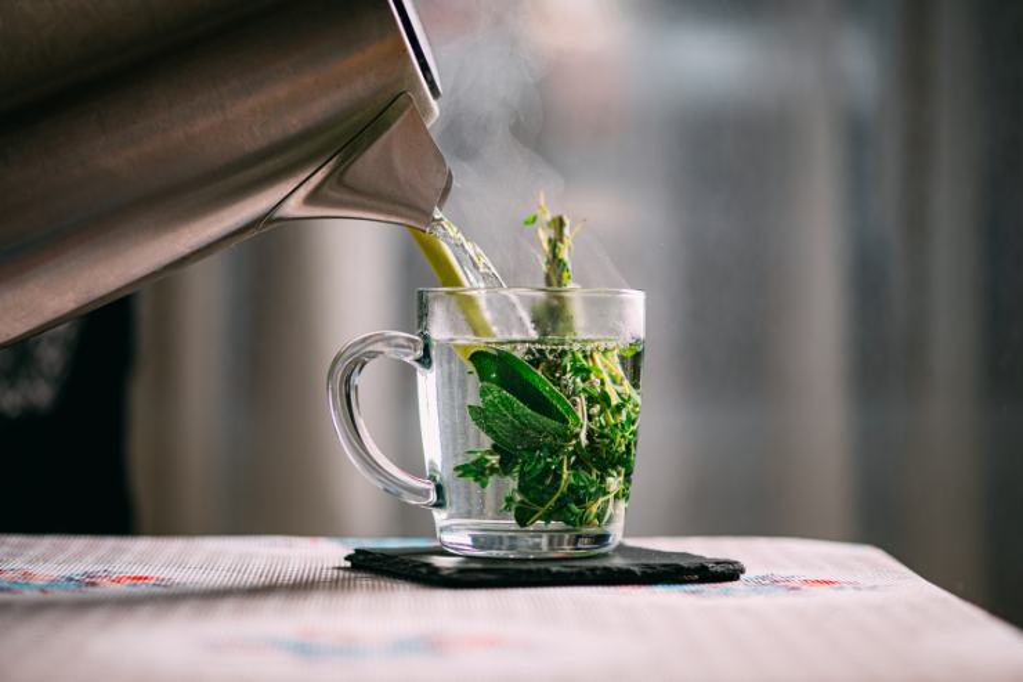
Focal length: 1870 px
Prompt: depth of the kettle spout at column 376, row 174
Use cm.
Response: About 62.9cm.

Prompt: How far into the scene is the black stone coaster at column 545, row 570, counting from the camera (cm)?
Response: About 60.2cm.

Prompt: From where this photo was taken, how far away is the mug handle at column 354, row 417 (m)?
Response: About 0.660m.

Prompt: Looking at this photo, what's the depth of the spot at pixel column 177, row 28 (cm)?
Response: About 58.9cm.

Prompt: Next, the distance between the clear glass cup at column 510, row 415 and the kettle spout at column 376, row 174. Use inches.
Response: About 3.7in.

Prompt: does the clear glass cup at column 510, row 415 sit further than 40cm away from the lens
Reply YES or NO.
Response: YES.

